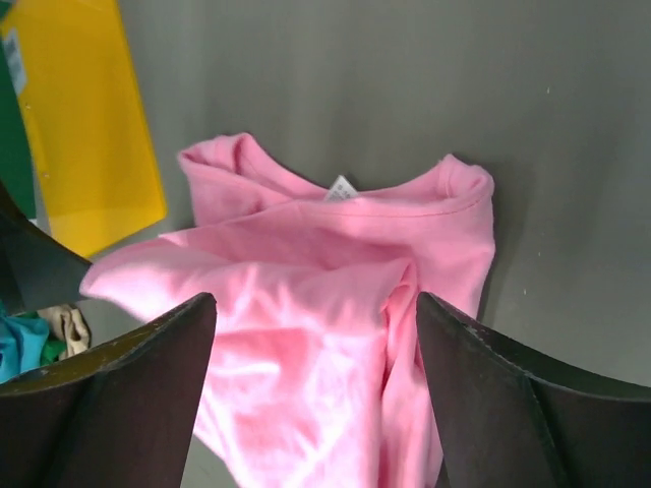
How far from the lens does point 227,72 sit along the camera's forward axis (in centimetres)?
28.3

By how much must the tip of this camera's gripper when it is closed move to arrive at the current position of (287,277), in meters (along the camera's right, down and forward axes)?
(-0.016, -0.005, 0.055)

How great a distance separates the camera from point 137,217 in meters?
0.386

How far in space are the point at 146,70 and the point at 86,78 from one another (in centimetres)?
10.7

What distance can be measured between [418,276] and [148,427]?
0.450 ft

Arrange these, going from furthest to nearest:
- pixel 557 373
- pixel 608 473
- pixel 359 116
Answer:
pixel 359 116 > pixel 557 373 > pixel 608 473

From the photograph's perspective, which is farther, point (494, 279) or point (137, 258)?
point (137, 258)

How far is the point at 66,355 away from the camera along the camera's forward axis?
0.519m

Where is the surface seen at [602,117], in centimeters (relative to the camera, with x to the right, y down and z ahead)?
(10.9, -5.1, 15.5)

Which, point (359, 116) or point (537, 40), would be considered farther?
point (359, 116)

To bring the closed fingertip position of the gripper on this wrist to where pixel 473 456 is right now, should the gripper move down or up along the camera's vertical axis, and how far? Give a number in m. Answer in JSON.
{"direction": "down", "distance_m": 0.030}

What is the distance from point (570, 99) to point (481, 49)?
4.5cm

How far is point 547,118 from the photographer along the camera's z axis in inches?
6.55

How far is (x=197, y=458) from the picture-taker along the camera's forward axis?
0.385 m

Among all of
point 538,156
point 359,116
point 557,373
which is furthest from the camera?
point 359,116

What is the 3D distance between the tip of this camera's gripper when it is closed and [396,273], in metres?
0.056

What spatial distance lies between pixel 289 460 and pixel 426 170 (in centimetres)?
17.1

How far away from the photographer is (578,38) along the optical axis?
156 mm

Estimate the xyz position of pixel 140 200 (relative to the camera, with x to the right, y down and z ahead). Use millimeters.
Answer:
(-176, -45, 378)

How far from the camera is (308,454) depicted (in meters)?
0.207

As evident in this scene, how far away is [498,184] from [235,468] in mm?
213

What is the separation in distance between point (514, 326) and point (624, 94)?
10.5 centimetres

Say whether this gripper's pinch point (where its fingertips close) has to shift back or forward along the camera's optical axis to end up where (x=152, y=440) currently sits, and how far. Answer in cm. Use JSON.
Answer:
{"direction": "back", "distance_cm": 5.8}

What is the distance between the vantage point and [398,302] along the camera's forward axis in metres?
0.193

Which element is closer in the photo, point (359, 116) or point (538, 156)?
point (538, 156)

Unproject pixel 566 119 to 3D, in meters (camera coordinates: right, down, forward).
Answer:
(0.099, -0.053, 0.162)

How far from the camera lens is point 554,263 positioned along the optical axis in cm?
17.2
